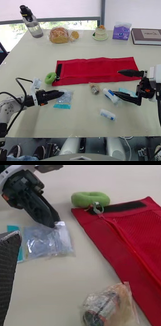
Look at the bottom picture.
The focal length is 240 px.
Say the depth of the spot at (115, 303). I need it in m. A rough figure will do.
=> ~0.27 m.
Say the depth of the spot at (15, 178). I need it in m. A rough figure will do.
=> ~0.38 m.
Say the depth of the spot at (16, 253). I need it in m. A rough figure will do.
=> ~0.10 m.
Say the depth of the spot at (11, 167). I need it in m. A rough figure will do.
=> ~0.38 m.
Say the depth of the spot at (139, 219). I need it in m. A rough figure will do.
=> ~0.43 m.
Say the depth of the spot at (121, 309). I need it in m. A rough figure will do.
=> ~0.27 m.
